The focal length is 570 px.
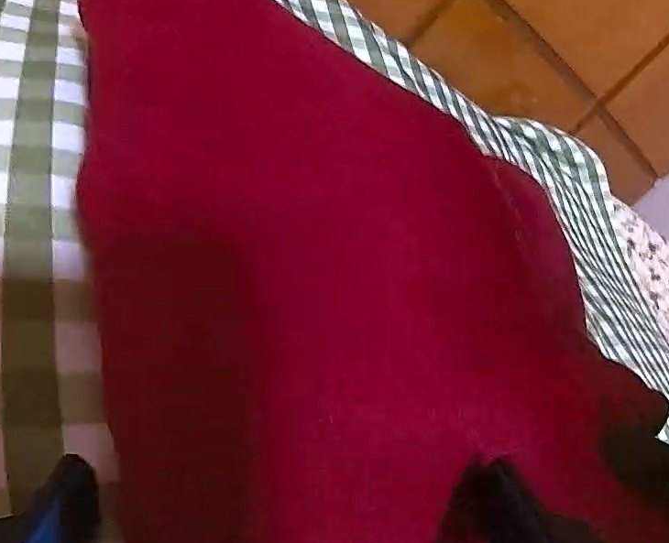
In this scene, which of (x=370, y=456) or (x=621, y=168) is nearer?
(x=370, y=456)

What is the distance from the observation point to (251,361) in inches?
4.66

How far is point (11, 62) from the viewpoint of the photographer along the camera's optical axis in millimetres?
194

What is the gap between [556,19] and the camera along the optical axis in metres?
0.688

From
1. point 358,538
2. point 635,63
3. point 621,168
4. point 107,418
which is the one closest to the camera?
point 358,538

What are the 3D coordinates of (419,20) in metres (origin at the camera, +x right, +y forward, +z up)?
(0.106, 0.641, 0.307)

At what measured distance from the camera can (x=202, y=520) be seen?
0.342ft

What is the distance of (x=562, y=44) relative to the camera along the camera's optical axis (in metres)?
0.729

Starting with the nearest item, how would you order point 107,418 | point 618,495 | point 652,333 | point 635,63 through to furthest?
point 107,418 → point 618,495 → point 652,333 → point 635,63

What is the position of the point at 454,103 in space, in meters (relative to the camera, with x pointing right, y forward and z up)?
(0.130, 0.587, 0.183)

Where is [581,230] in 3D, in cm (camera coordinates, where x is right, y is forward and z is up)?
(32.6, 70.0, 5.9)

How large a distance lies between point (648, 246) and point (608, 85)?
0.294 m

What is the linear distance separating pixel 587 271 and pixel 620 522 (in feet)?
1.613

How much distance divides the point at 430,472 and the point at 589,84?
34.20 inches

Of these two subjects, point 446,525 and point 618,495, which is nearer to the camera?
point 446,525

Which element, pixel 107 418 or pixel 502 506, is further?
pixel 107 418

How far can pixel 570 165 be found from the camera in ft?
2.591

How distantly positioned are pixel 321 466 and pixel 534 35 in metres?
0.755

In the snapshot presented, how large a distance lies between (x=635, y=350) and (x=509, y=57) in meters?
0.427

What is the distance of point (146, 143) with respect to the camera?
156mm

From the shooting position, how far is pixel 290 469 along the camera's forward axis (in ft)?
0.345

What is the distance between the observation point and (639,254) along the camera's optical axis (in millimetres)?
886

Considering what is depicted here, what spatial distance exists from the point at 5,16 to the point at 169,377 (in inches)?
8.10
